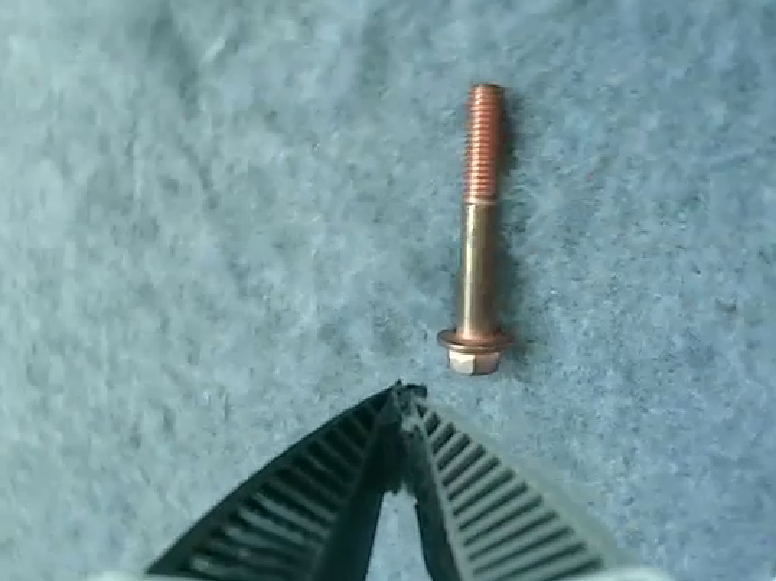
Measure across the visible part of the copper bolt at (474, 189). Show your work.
Real size ~ 7.5 cm
Opposite edges: (474, 85), (474, 374)
Size in the image = 374 - 85 = 289 px
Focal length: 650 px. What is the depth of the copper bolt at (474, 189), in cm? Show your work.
Distance from the camera = focal length * real size / size in the image = 650 * 7.5 / 289 = 16.9 cm
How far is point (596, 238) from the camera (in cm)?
17.1
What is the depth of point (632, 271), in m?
0.171
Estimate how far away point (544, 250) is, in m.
0.175
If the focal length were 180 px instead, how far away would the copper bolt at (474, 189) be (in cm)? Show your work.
Distance from the camera = focal length * real size / size in the image = 180 * 7.5 / 289 = 4.7 cm
